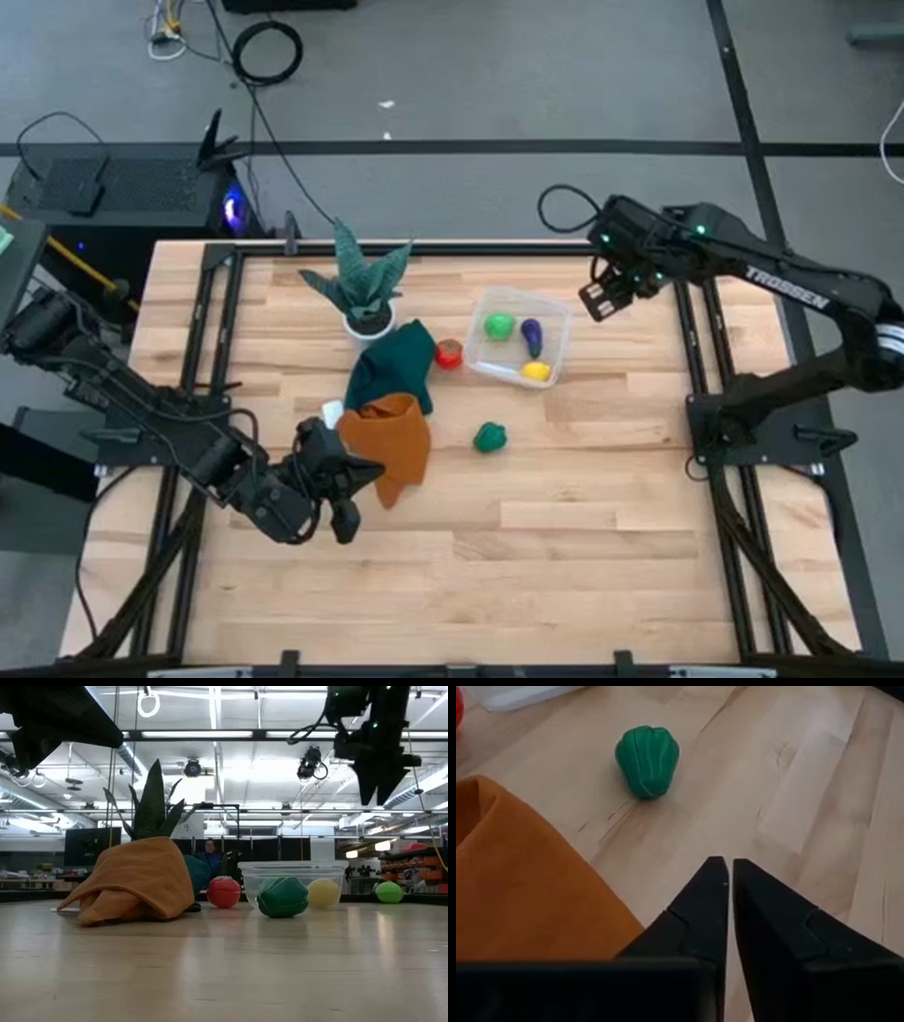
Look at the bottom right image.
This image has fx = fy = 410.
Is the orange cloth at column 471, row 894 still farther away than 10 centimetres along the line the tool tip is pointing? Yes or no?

No.

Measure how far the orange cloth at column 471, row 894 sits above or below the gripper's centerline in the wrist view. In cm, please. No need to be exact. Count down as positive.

4

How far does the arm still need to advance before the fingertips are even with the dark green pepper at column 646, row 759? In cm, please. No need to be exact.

21

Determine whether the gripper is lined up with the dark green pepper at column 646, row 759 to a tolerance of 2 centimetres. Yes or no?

No.

